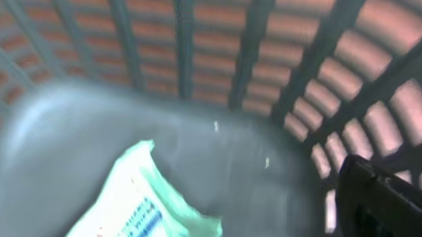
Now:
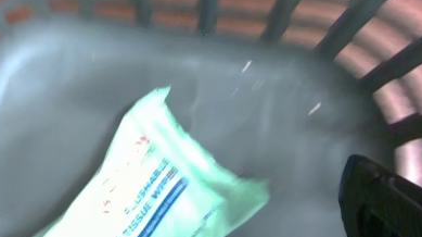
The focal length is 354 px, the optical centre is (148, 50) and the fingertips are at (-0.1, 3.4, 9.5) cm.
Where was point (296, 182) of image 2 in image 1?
[249, 220]
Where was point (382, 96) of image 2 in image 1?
[316, 157]
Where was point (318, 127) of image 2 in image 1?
[267, 178]
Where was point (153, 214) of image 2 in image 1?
out of view
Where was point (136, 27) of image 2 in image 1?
[131, 90]
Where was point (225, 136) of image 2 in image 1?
[195, 181]
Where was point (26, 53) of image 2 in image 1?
[44, 106]
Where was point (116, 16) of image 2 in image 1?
[116, 80]
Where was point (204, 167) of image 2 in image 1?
[176, 205]
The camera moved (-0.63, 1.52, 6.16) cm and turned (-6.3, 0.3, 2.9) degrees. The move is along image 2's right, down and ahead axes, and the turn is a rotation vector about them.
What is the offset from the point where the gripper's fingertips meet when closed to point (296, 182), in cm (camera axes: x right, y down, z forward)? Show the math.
Match in image 1: (249, 220)
Lens distortion: small
With the camera's turn undone = (249, 220) rotated by (6.3, -0.3, -2.9) degrees = (250, 169)
Shift in x = 250 − 296 = -46 px
Pixels from centre = 250 − 148 = 102 px
Depth = (focal length × move right − pixels from centre × move ahead) / shift = (354 × (-0.63) − 102 × 6.16) / (-46) = (-223.02 − 628.32) / (-46) = -851.34 / (-46) = 18.5 cm
Right of the camera = (x − centre x) × depth / focal length = (296 − 148) × 18.5 / 354 = 7.7 cm
Down from the camera = (y − centre y) × depth / focal length = (182 − 50) × 18.5 / 354 = 6.9 cm
From the fingertips = (right, down, depth) − fingertips = (7.7, 6.9, 18.5) − (-0.1, 3.4, 9.5) = (7.8, 3.5, 9.0) cm
Is that point where the fingertips would close? no
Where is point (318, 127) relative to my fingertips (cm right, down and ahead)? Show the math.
Match in image 1: (267, 178)
Lens distortion: small
With the camera's turn undone = (267, 178) rotated by (6.3, -0.3, -2.9) degrees = (266, 129)
Shift in x = 266 − 318 = -52 px
Pixels from centre = 266 − 148 = 118 px
Depth = (focal length × move right − pixels from centre × move ahead) / shift = (354 × (-0.63) − 118 × 6.16) / (-52) = (-223.02 − 726.88) / (-52) = -949.9 / (-52) = 18.3 cm
Right of the camera = (x − centre x) × depth / focal length = (318 − 148) × 18.3 / 354 = 8.8 cm
Down from the camera = (y − centre y) × depth / focal length = (127 − 50) × 18.3 / 354 = 4.0 cm
From the fingertips = (right, down, depth) − fingertips = (8.8, 4.0, 18.3) − (-0.1, 3.4, 9.5) = (8.9, 0.6, 8.8) cm
Is that point where the fingertips would close? no
